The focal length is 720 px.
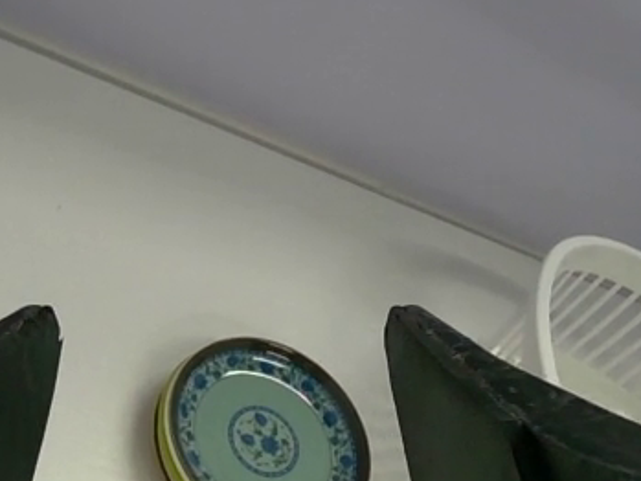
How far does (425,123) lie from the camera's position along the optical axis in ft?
2.714

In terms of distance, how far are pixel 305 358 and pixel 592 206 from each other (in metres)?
0.534

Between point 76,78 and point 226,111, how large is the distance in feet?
0.559

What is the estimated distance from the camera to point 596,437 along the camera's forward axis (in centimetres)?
8.1

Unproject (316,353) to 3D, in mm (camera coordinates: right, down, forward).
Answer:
(-4, 97, 618)

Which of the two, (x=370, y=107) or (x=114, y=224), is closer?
(x=114, y=224)

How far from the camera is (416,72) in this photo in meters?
0.780

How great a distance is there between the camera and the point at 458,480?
0.343ft

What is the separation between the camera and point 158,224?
2.027 feet

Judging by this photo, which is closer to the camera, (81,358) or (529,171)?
(81,358)

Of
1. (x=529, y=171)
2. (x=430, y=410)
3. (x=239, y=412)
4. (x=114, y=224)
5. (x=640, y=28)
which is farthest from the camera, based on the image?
(x=529, y=171)

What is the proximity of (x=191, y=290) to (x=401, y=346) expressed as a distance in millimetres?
465

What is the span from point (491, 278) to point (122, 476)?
53.3 centimetres

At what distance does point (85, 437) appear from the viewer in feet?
1.485

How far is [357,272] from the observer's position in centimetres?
72.6

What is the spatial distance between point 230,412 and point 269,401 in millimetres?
36

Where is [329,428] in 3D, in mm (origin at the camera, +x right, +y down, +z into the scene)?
(6, 140, 537)

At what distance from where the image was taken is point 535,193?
91.5 centimetres

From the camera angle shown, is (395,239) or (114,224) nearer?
(114,224)

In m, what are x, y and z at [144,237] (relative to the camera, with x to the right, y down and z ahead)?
(-0.150, -0.002, 0.598)

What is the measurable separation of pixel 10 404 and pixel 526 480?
0.270ft

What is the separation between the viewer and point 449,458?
0.356ft

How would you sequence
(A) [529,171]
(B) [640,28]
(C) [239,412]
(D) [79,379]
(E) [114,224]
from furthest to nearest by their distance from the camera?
1. (A) [529,171]
2. (B) [640,28]
3. (E) [114,224]
4. (C) [239,412]
5. (D) [79,379]
